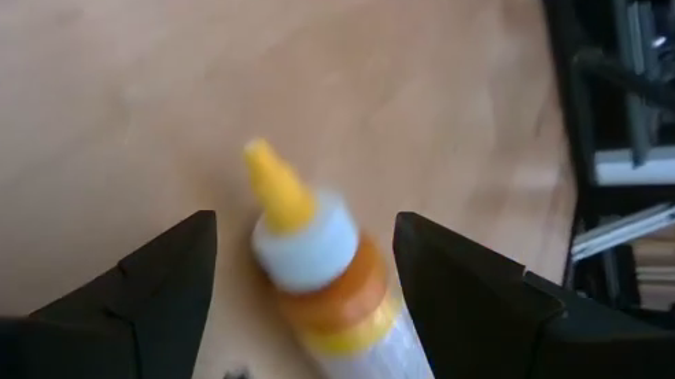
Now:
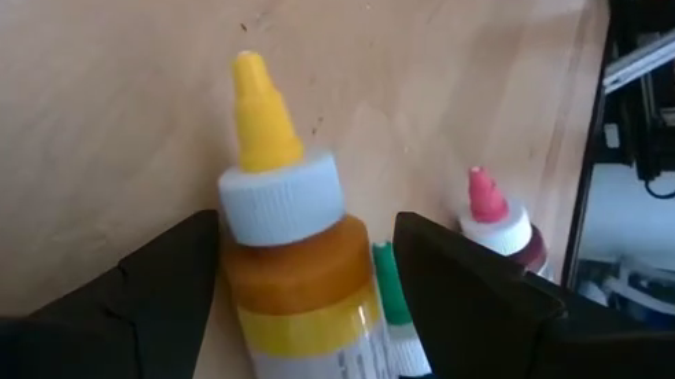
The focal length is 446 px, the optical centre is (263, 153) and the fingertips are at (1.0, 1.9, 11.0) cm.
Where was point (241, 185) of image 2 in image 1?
[276, 248]
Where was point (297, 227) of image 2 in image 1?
[325, 271]
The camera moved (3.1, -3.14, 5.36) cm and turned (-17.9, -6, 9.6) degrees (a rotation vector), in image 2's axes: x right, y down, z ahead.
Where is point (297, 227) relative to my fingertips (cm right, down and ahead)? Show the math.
Same point in image 1: (325, 271)
Lens distortion: small
With the camera's turn undone = (325, 271) rotated by (17.9, 6, -9.6) degrees = (378, 115)
Parallax in y = 115 - 227 = -112 px
Pixels from centre = 115 - 153 = -38 px
Depth = (focal length * move down - pixels from centre * move ahead) / parallax = (446 * (-3.14) - (-38) * 5.36) / (-112) = (-1400.44 - (-203.68)) / (-112) = -1196.76 / (-112) = 10.7 cm
Right of the camera = (x - centre x) * depth / focal length = (297 - 263) * 10.7 / 446 = 0.8 cm
Down from the camera = (y - centre y) * depth / focal length = (227 - 153) * 10.7 / 446 = 1.8 cm
Offset = (right, down, depth) - fingertips = (0.8, 1.8, 10.7) - (1.0, 1.9, 11.0) = (-0.2, -0.1, -0.3) cm
Would closing now pinch that exact spot? yes
